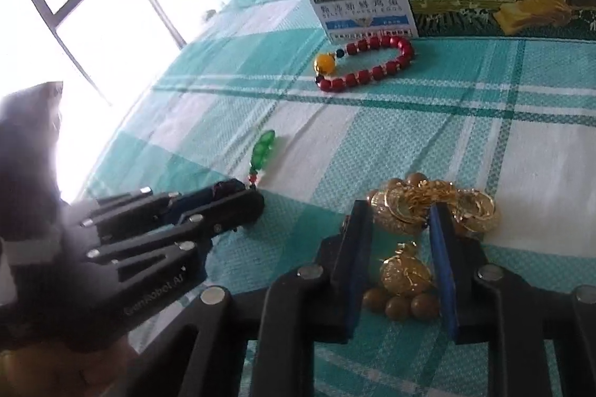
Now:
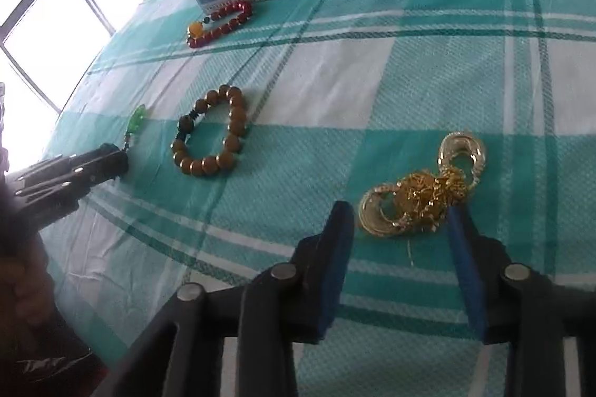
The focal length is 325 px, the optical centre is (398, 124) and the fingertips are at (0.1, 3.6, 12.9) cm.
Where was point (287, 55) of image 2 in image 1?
[503, 136]
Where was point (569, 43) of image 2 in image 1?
out of view
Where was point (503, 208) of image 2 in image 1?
out of view
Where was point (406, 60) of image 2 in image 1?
out of view
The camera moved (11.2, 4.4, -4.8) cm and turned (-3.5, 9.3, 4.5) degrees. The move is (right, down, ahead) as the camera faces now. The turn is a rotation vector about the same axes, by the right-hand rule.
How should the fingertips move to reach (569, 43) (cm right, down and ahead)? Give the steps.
Same point in image 1: out of view, so can't triangulate
Estimated depth ≈ 18.4 cm
Right of the camera ≈ 11.0 cm
Down from the camera ≈ -5.2 cm
From the fingertips = (right, down, depth) - fingertips = (11.0, -5.2, 18.4) - (0.1, 3.6, 12.9) = (10.9, -8.8, 5.5) cm
Between the fingers? no
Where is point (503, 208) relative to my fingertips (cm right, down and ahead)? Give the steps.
Same point in image 1: out of view, so can't triangulate
Estimated depth ≈ 13.5 cm
Right of the camera ≈ 4.6 cm
Down from the camera ≈ 3.7 cm
From the fingertips = (right, down, depth) - fingertips = (4.6, 3.7, 13.5) - (0.1, 3.6, 12.9) = (4.5, 0.1, 0.6) cm
Between the fingers? maybe
